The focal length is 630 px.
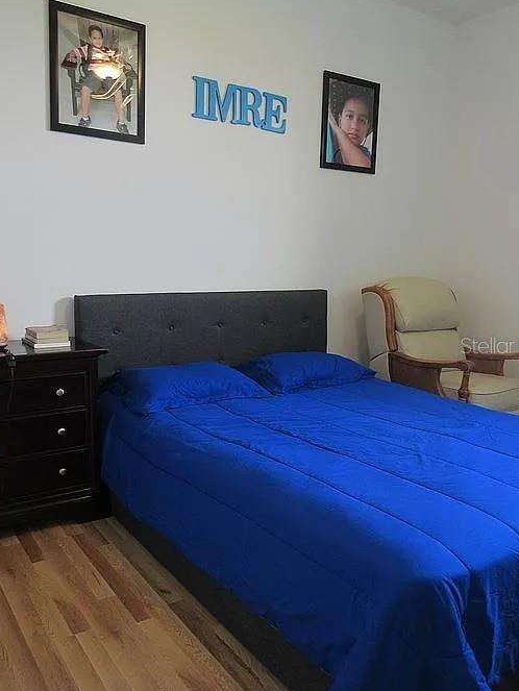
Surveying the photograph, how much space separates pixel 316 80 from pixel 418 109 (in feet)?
3.00

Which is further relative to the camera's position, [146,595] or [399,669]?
[146,595]

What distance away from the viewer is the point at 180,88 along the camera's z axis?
10.9 feet

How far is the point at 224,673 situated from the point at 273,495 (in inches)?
22.3

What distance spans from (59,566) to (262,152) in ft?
8.05

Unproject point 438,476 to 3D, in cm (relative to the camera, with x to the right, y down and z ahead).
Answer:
(59, 43, 206)

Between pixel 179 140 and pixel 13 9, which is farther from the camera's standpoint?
pixel 179 140

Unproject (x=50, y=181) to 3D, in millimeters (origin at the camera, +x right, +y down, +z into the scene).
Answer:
(-1008, -789, 3027)

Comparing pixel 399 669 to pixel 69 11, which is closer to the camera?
pixel 399 669

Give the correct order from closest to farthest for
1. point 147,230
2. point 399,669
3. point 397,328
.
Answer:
point 399,669 → point 147,230 → point 397,328

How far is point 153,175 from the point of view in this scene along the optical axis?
3311mm

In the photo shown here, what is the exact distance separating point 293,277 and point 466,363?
1157 millimetres

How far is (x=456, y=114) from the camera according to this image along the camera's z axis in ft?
14.7

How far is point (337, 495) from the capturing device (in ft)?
6.12

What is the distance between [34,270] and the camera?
3.03 m

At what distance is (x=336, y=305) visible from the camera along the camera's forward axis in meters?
4.14

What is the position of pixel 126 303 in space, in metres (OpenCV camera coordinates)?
(-0.68, -0.21, 3.21)

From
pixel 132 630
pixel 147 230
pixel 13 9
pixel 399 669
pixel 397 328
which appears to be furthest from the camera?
pixel 397 328

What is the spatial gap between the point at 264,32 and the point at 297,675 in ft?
10.6

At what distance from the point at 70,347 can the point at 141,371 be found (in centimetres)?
35

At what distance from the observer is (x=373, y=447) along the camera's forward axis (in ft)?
7.79

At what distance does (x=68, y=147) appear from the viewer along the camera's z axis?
3050 millimetres

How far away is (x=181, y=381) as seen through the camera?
2976 mm
